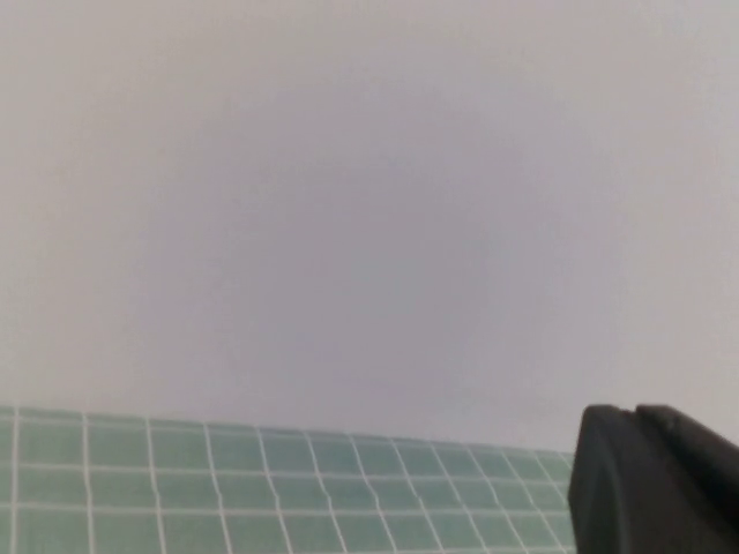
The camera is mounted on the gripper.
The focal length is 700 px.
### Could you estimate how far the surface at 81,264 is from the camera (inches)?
19.0 in

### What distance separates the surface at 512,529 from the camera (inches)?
23.4 in

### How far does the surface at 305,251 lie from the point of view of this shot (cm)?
52.5 cm

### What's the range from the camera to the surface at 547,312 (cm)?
62.5 cm

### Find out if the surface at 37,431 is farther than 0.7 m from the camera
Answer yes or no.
no

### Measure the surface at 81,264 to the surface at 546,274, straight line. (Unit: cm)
37.0 cm

